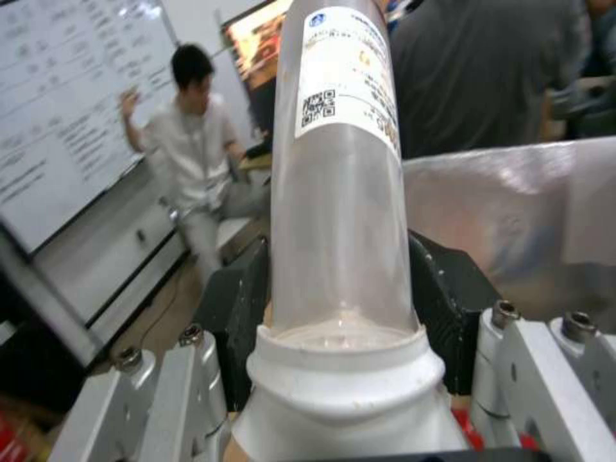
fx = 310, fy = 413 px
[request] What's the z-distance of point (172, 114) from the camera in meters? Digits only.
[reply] 1.46
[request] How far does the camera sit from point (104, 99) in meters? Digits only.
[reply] 1.86
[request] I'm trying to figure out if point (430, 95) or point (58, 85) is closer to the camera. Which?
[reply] point (430, 95)
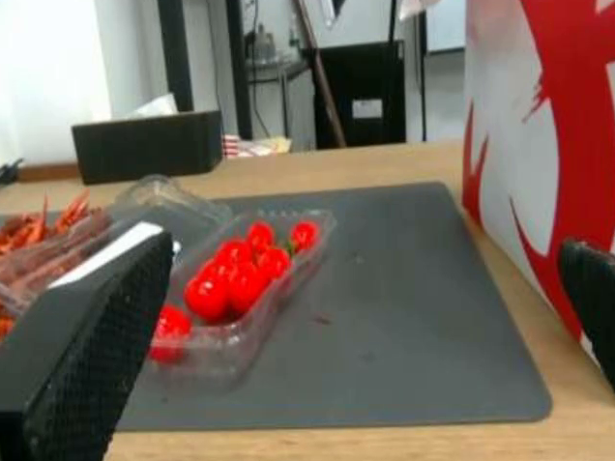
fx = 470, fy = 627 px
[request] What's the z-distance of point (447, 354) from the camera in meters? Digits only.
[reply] 0.30
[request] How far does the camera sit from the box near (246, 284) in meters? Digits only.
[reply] 0.36
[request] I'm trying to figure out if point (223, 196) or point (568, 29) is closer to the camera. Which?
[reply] point (568, 29)
